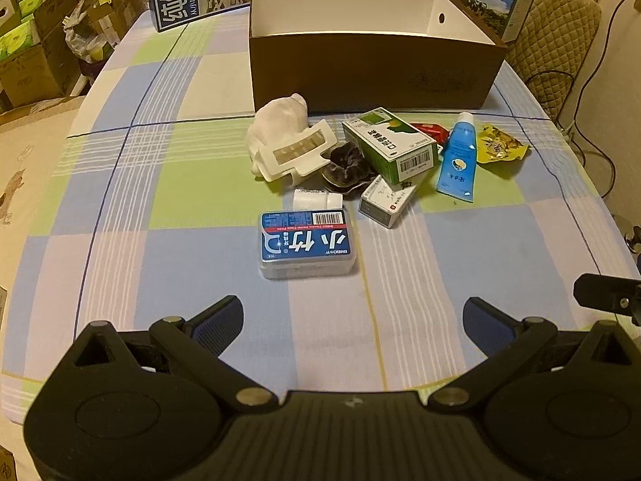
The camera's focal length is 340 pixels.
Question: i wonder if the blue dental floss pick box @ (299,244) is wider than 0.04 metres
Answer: Yes.

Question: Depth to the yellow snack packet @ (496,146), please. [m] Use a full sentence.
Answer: From where the picture was taken, the yellow snack packet @ (496,146) is about 0.418 metres away.

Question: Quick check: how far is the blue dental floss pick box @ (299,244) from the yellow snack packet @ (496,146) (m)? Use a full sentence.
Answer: The straight-line distance between the blue dental floss pick box @ (299,244) and the yellow snack packet @ (496,146) is 0.296 metres.

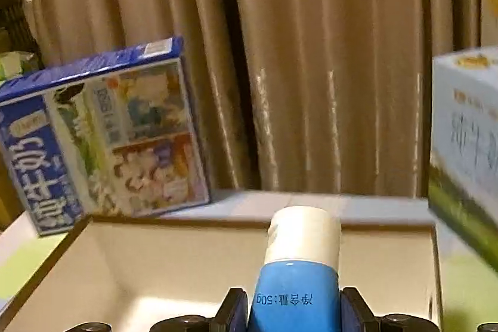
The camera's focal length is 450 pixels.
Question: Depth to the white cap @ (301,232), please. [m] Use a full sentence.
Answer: From where the picture was taken, the white cap @ (301,232) is about 0.142 metres away.

